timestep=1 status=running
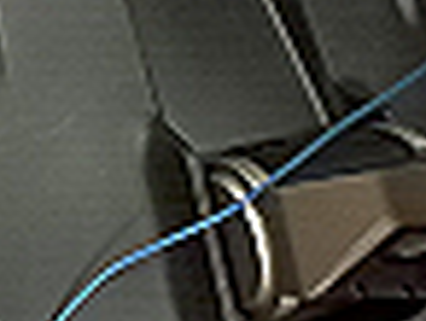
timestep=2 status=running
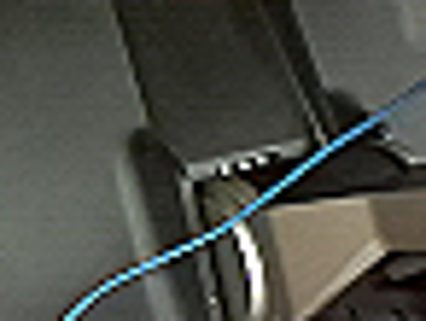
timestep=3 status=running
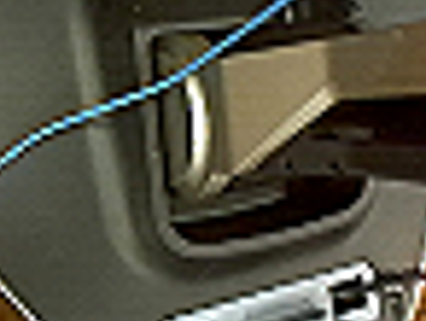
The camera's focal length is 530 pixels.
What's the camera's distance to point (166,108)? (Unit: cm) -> 37.4
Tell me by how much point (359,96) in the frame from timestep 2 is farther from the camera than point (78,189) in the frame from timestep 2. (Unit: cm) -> 16.0
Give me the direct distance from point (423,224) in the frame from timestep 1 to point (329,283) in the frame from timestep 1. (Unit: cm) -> 7.1
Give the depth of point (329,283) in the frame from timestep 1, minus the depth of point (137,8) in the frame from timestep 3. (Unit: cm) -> -8.8
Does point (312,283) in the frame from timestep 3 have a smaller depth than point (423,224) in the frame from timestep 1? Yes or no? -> No.
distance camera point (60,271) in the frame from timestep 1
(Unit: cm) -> 39.0
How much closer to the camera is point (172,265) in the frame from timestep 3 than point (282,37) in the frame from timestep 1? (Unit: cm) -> 16.2
